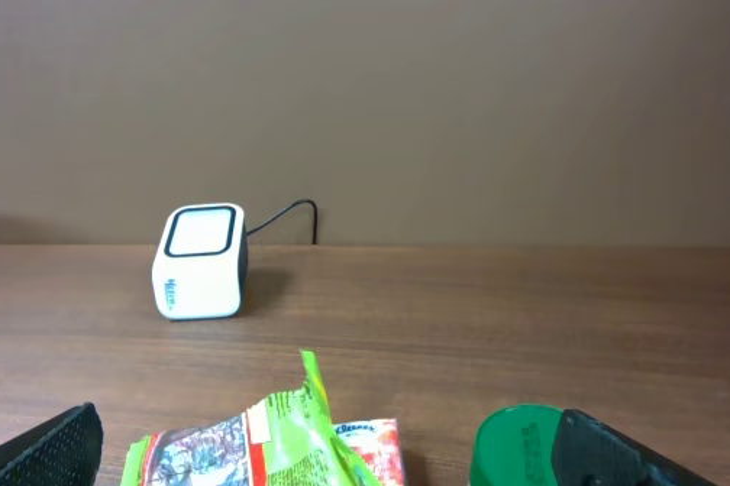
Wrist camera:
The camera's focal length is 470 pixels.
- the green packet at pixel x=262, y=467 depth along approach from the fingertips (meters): 0.12
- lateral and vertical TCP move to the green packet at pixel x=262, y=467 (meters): 0.04 to the left; 0.15 down
